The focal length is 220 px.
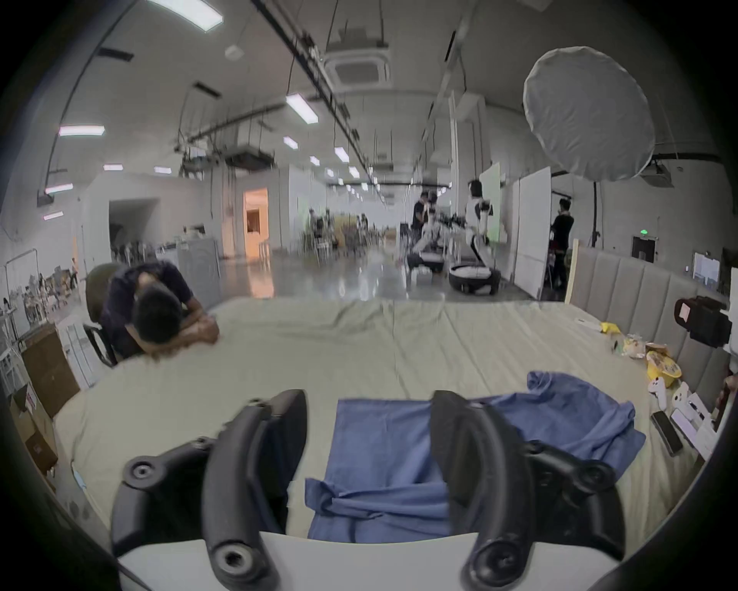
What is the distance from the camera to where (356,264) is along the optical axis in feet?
16.696

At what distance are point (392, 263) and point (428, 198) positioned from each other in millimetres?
1745

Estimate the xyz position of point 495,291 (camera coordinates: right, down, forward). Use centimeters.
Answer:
(174.7, -6.8, 271.3)

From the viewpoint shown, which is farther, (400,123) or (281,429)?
(400,123)

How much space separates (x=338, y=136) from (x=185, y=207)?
5347 mm

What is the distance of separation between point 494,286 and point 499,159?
493.0 cm

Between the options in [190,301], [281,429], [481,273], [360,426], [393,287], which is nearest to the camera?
[281,429]

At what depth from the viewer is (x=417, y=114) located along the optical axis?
16.444 ft

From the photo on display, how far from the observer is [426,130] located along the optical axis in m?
5.617

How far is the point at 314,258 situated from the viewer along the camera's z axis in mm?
5689

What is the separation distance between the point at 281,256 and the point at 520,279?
237.47 inches

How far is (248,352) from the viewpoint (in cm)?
58.8

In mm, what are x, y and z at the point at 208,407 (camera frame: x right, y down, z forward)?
(-350, 242, 353)

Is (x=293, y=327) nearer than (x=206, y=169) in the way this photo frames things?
Yes

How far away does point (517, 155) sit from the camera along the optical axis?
482.4 cm

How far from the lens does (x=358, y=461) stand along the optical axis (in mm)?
285

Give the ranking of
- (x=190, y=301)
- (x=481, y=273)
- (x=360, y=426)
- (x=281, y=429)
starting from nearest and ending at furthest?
(x=281, y=429)
(x=360, y=426)
(x=190, y=301)
(x=481, y=273)

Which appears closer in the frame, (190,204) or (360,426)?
(360,426)

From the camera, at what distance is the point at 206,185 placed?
5.308 m

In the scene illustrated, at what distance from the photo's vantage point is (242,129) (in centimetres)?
471.0

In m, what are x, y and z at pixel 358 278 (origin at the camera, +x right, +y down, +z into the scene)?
(-0.191, -0.310, 3.845)

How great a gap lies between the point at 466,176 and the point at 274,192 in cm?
577.1

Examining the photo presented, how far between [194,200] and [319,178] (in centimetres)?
430.9
